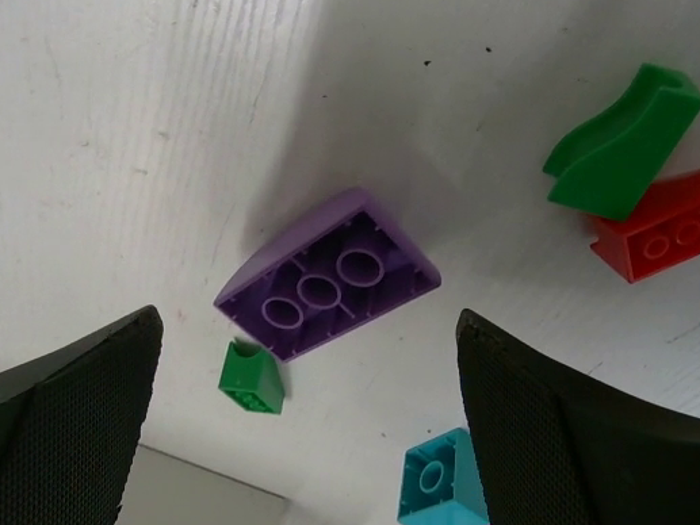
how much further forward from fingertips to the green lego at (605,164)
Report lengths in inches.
0.4 in forward.
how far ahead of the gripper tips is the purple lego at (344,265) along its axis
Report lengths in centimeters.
The purple lego at (344,265): 1.1 cm.
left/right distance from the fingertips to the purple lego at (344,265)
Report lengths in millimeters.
Roughly 10 mm right.
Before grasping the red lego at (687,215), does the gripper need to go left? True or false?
False.
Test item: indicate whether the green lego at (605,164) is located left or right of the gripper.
Confirmed: right.
